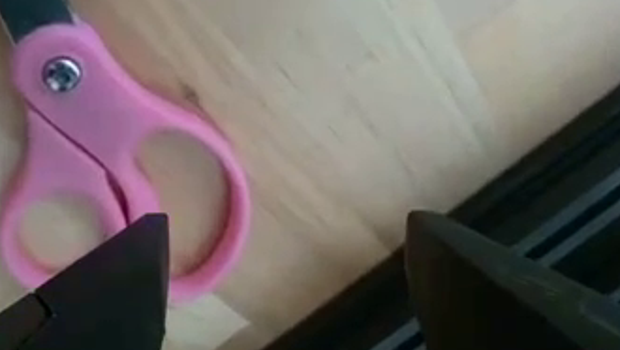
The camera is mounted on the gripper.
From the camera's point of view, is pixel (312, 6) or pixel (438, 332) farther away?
pixel (312, 6)
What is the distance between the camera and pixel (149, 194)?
13.7cm
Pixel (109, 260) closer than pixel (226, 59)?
yep
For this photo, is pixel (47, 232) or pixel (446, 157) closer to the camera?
pixel (47, 232)
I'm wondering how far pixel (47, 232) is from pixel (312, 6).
7.7cm
